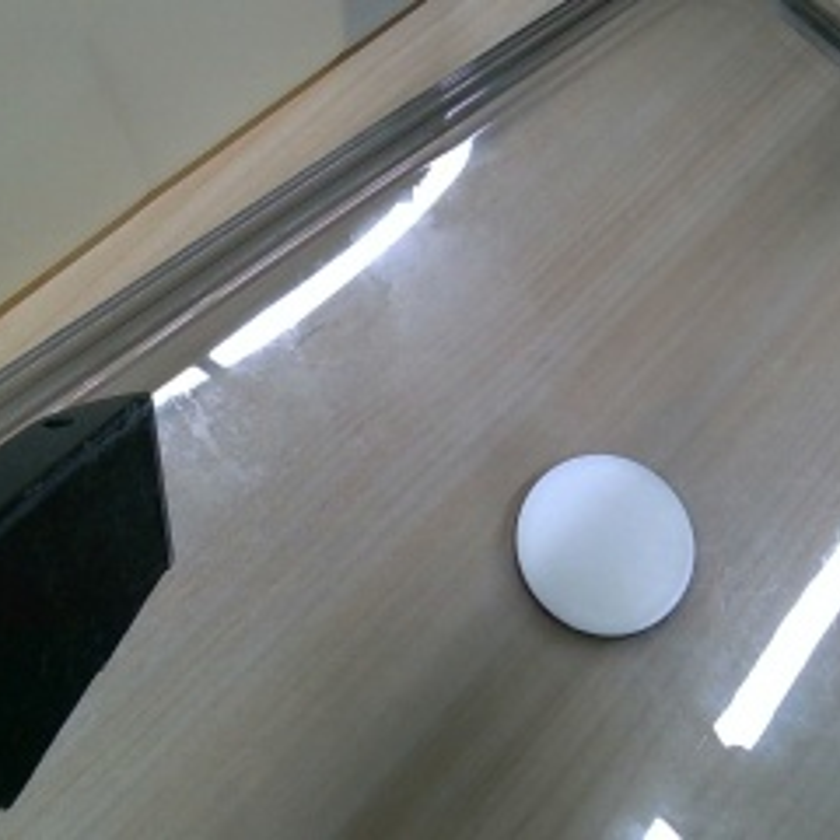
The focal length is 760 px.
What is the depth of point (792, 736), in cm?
14.5
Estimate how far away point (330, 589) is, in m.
0.145
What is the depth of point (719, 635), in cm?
15.0
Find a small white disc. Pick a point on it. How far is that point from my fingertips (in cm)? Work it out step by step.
Where the fingertips would meet: pixel (550, 433), depth: about 11.2 cm
Small white disc: pixel (603, 537), depth: about 14.8 cm
Ahead = object depth - fingertip depth = 14.8 - 11.2 = 3.6 cm
Right of the fingertips: about 1.4 cm
Down from the fingertips: about 2.1 cm
Straight-line distance = sqrt(ahead^2 + right^2 + down^2) = sqrt(3.6^2 + 1.4^2 + 2.1^2) = 4.4 cm
